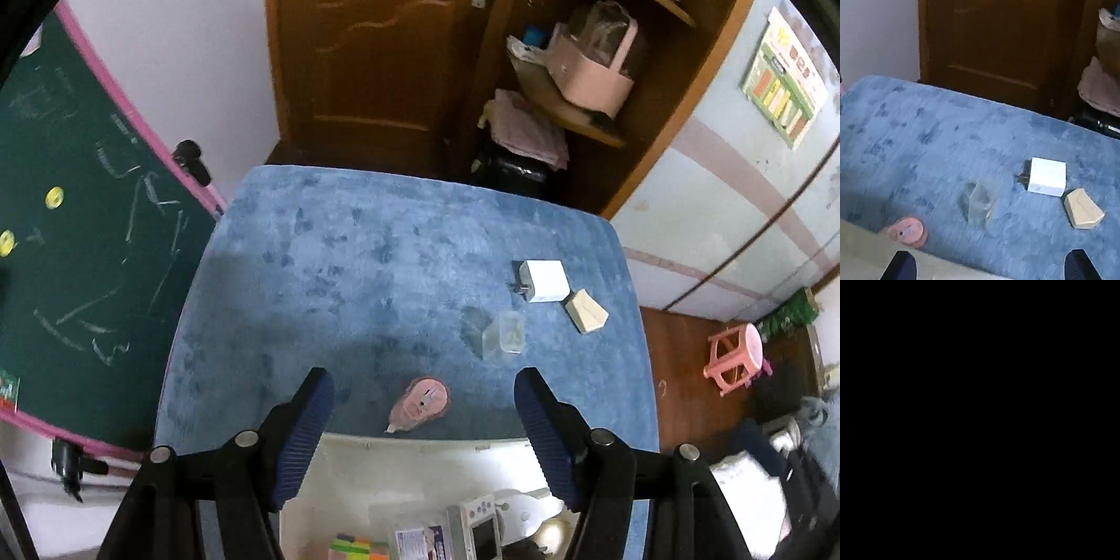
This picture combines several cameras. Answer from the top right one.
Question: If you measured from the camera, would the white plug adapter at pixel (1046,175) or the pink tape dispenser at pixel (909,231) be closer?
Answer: the pink tape dispenser

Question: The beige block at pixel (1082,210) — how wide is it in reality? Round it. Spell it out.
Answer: six centimetres

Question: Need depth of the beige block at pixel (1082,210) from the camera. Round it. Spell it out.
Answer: forty centimetres

